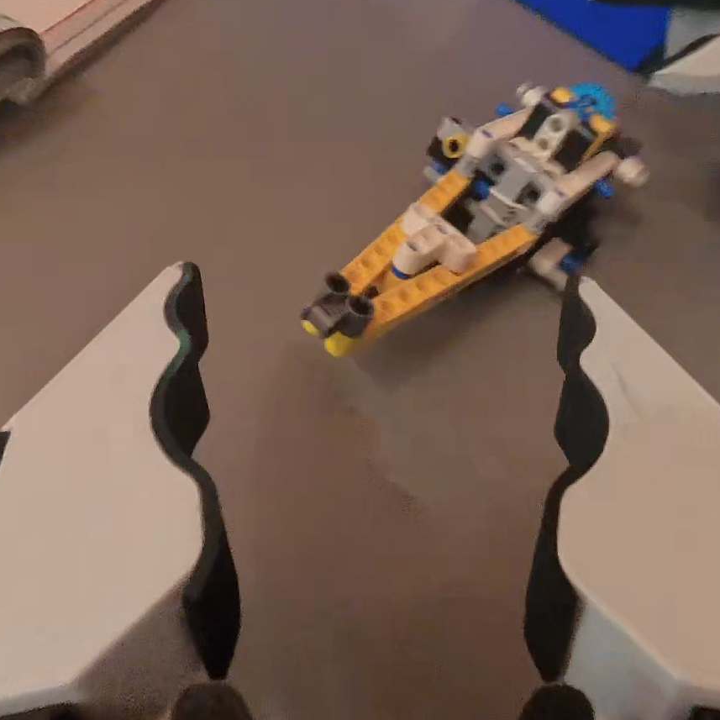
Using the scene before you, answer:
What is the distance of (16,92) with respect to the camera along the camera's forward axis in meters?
0.225

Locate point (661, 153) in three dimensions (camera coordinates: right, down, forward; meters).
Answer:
(0.170, -0.117, 0.365)

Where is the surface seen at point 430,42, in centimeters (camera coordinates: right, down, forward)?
(3.8, -16.8, 34.8)

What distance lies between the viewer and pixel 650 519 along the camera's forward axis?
77 millimetres

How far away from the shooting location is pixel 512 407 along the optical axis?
0.736 feet

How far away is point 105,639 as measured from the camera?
6.7 centimetres

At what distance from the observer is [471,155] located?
0.722 feet

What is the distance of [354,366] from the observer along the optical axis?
0.698ft

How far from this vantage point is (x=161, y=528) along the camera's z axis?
3.10 inches

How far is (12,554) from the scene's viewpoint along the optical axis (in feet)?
0.250

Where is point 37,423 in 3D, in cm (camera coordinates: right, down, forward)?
(-4.3, 0.8, 9.5)

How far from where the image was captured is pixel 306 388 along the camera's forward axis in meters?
0.203
